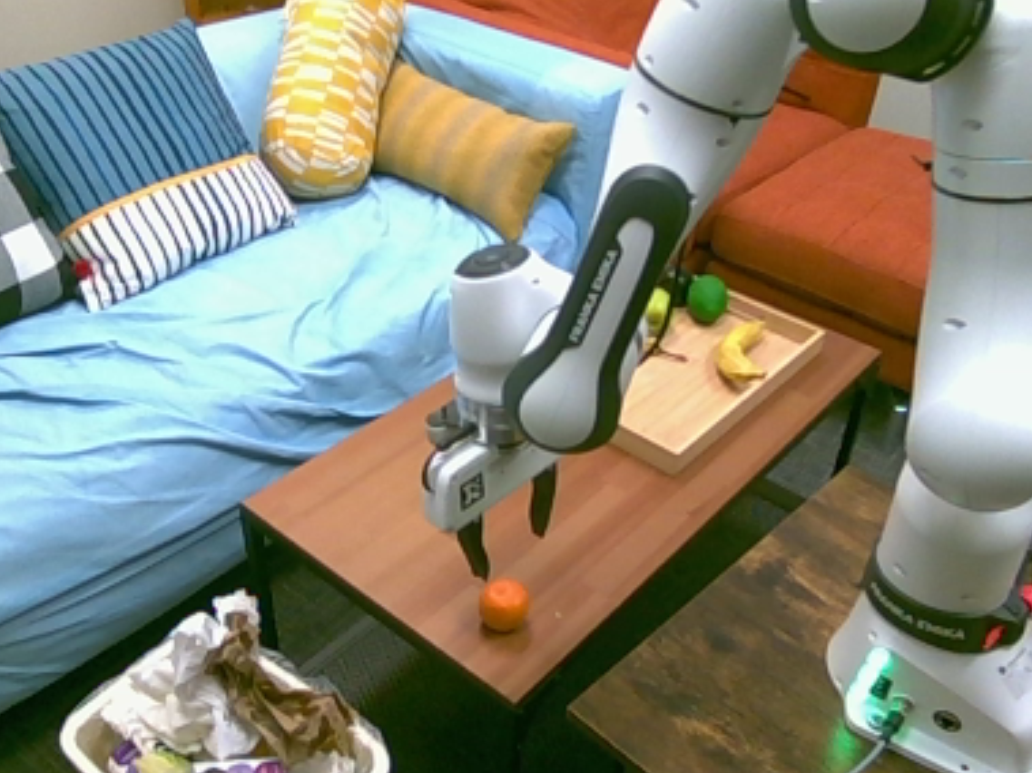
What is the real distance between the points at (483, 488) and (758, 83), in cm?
45.8
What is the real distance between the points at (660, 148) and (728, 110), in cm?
5.5
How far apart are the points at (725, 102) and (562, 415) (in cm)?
26.8
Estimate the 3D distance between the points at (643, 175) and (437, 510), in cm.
38.9
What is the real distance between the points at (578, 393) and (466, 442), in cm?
19.0
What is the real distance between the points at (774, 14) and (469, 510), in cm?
52.0
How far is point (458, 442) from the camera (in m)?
1.003
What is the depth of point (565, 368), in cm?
84.9
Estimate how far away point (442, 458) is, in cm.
99.6
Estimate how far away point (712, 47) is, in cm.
74.4
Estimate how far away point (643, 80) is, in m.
0.789
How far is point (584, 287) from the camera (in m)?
0.820
